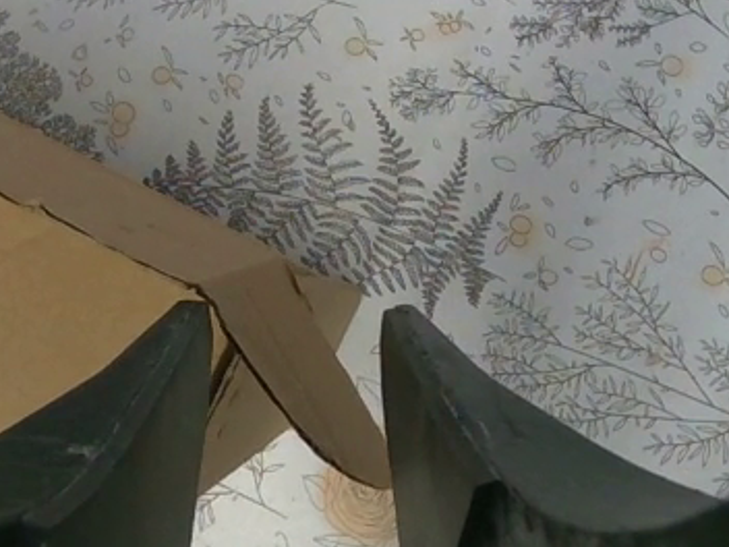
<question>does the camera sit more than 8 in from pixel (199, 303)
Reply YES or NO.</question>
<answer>NO.</answer>
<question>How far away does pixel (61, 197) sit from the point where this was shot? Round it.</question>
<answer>21 cm.</answer>
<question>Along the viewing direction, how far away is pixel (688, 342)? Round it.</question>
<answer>37 cm.</answer>
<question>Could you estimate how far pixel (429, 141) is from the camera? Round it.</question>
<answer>39 cm.</answer>
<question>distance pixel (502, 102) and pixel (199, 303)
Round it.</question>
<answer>27 cm.</answer>
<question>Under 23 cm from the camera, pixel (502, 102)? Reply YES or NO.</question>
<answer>NO.</answer>
